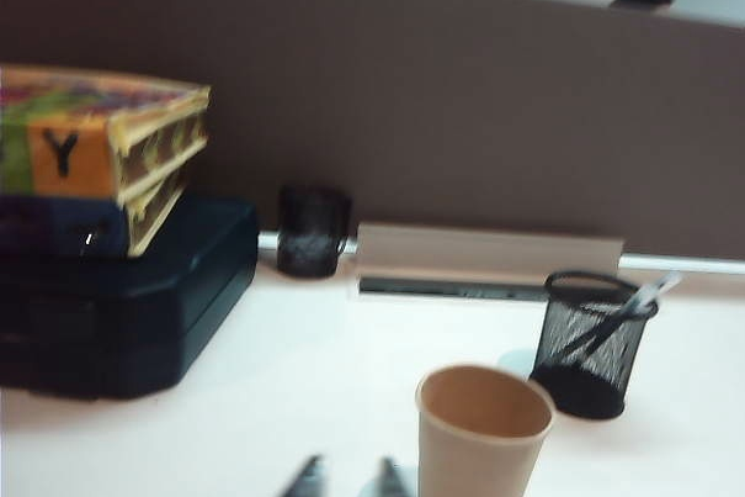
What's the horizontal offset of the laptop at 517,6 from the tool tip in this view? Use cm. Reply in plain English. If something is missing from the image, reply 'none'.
none
